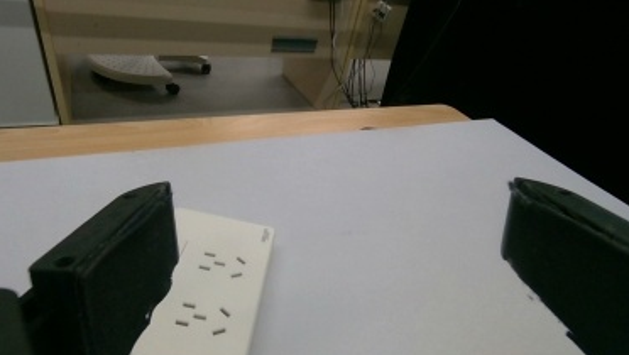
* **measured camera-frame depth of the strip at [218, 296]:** 243 millimetres
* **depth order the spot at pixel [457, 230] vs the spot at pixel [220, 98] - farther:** the spot at pixel [220, 98]
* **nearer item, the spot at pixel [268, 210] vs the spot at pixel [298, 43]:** the spot at pixel [268, 210]
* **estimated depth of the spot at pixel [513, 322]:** 311 millimetres
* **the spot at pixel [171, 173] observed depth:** 369 millimetres
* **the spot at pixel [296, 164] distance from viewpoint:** 428 millimetres
